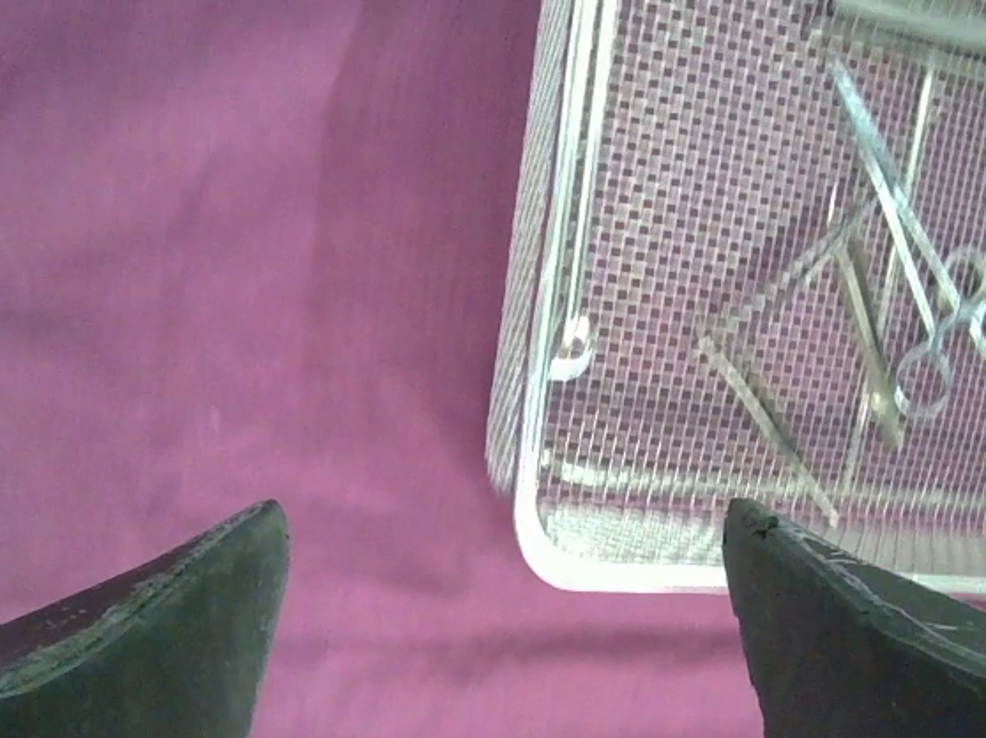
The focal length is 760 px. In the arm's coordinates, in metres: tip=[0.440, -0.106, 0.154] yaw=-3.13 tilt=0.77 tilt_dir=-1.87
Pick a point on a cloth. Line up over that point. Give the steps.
Cloth: pixel (136, 212)
Spot straight below the gripper: (403, 420)
Offset right in the image ≈ -0.084 m
Offset up in the image ≈ 0.073 m
Image right, in the arm's axes = (cos(yaw), sin(yaw)) = (cos(-3.13), sin(-3.13)) = (-1.000, -0.012)
Image up, in the arm's axes = (-sin(yaw), cos(yaw)) = (0.012, -1.000)
Move = offset right × image right + offset up × image up = -0.084 × (-1.000, -0.012) + 0.073 × (0.012, -1.000) = (0.085, -0.072) m
Target = tip + move = (0.440, -0.106) + (0.085, -0.072) = (0.525, -0.178) m
Distance to move = √(0.085² + (-0.072)²) = 0.111 m
Lined up before the move (within 0.02 m)? 0.111 ≥ 0.02, so no
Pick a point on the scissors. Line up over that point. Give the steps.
Scissors: pixel (969, 313)
Spot straight below the gripper: (403, 420)
Offset right in the image ≈ 0.253 m
Offset up in the image ≈ 0.037 m
Image right, in the arm's axes = (cos(yaw), sin(yaw)) = (cos(-3.13), sin(-3.13)) = (-1.000, -0.012)
Image up, in the arm's axes = (-sin(yaw), cos(yaw)) = (0.012, -1.000)
Move = offset right × image right + offset up × image up = 0.253 × (-1.000, -0.012) + 0.037 × (0.012, -1.000) = (-0.253, -0.040) m
Target = tip + move = (0.440, -0.106) + (-0.253, -0.040) = (0.187, -0.146) m
Distance to move = √((-0.253)² + (-0.040)²) = 0.256 m
Lined up before the move (within 0.02 m)? 0.256 ≥ 0.02, so no
